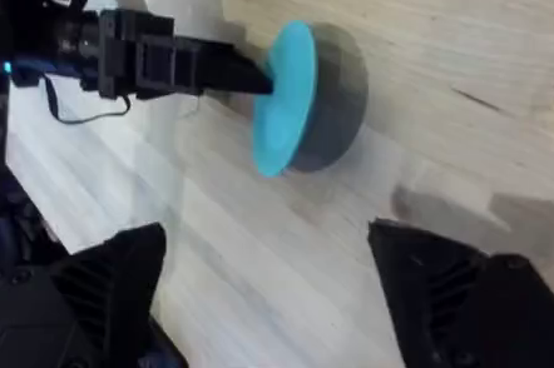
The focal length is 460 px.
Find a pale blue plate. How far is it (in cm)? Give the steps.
Location: (281, 115)
Edge pixels: (263, 175), (306, 24)
Size in pixels = √((306 - 263)² + (175 - 24)²) = 157 px
Actual size ≈ 11.4 cm
Depth = focal length · actual size / size in pixels = 460 · 11.4 / 157 = 33.4 cm
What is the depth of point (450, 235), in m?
0.288
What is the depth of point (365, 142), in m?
0.326
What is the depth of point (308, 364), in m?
0.386
